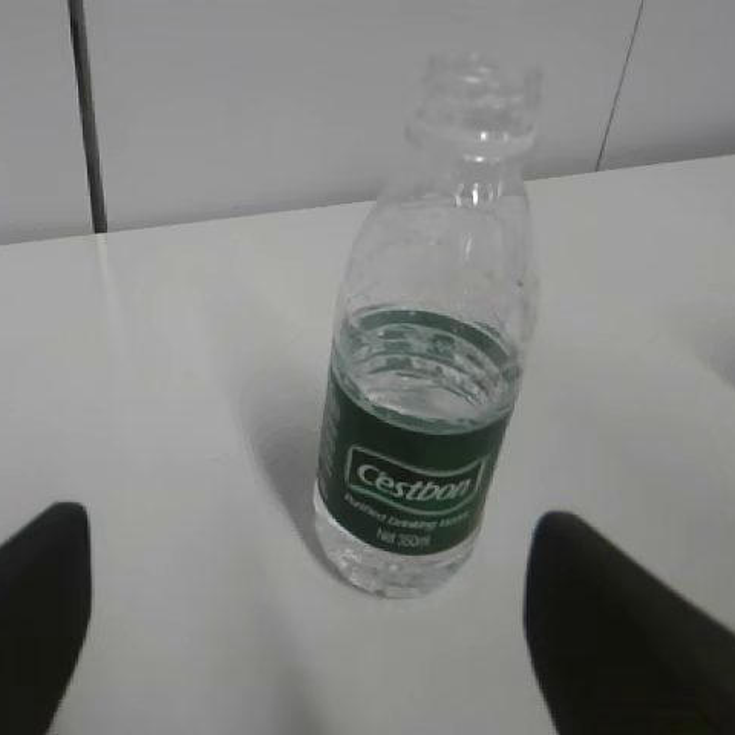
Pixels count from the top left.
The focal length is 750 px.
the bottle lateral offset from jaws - right 34 millimetres
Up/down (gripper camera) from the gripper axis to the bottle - up
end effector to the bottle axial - 96 millimetres
